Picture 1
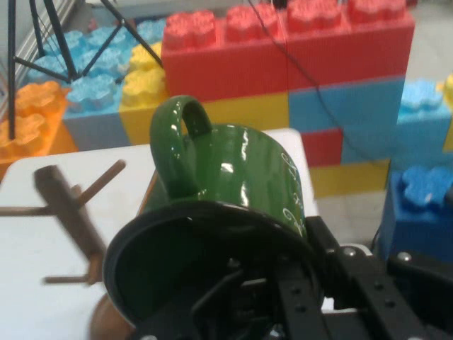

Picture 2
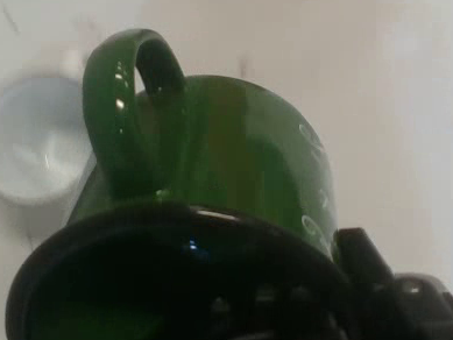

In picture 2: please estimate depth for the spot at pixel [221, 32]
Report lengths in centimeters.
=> 48.9 cm
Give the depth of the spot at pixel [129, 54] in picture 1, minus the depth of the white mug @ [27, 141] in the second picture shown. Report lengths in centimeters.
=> 84.6 cm
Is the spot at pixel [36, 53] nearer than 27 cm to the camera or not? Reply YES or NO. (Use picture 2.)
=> NO
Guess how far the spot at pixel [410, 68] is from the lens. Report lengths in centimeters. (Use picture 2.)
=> 45.1 cm
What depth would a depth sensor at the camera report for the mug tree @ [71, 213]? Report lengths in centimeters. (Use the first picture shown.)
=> 39.7 cm
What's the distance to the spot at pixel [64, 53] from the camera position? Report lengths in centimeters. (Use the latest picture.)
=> 51.7 cm
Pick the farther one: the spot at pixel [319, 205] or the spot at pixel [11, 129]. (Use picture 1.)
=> the spot at pixel [319, 205]
